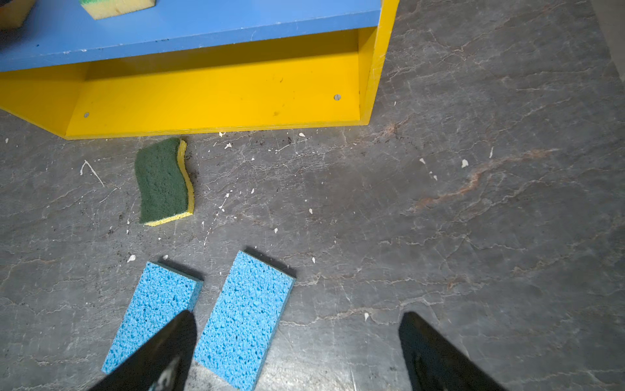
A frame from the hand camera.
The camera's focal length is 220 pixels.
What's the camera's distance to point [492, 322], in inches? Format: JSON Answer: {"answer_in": 8.8}
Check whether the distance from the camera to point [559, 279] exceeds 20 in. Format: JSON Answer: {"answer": false}
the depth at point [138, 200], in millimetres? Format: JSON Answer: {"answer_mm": 326}
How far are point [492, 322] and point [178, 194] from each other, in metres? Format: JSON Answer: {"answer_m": 0.386}
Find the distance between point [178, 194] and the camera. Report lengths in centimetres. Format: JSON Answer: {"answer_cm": 29.2}
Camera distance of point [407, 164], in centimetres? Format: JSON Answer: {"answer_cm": 27.8}
